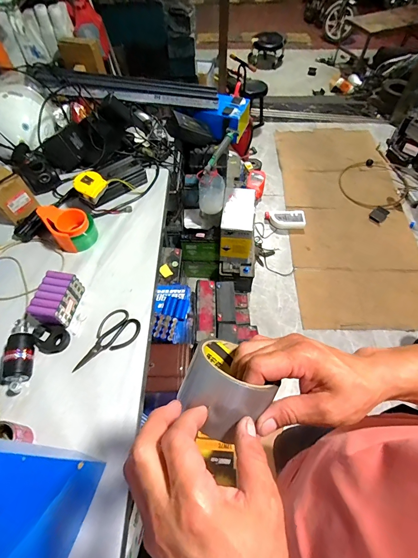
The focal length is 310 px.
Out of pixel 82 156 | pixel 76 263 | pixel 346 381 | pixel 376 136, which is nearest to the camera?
pixel 346 381

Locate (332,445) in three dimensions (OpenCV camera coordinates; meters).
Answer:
(0.143, 0.193, 0.360)

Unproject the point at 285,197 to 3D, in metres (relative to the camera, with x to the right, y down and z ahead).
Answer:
(0.483, -0.515, 1.964)

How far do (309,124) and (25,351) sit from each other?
2.434 meters

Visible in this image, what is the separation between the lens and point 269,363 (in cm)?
28.1

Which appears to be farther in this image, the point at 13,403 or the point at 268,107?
the point at 268,107

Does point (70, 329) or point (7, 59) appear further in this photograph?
point (7, 59)

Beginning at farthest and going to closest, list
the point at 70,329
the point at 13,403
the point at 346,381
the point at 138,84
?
1. the point at 138,84
2. the point at 70,329
3. the point at 13,403
4. the point at 346,381

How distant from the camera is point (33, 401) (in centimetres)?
62.8

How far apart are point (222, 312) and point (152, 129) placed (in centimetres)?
73.6

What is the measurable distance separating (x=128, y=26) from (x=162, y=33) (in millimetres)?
177

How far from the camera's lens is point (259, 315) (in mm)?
1541

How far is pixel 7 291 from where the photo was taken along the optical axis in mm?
758

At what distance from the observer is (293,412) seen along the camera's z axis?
282 millimetres

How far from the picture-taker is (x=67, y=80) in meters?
1.100

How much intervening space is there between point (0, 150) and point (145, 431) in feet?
3.596

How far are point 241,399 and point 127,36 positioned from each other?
1.982 meters

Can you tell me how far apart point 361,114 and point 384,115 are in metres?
0.169

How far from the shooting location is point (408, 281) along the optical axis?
1629mm

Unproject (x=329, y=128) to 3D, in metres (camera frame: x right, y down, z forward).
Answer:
(0.892, -1.113, 2.301)

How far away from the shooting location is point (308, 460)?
15.08 inches

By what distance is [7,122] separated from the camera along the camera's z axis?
95.9 centimetres

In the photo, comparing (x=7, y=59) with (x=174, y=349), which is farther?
(x=7, y=59)
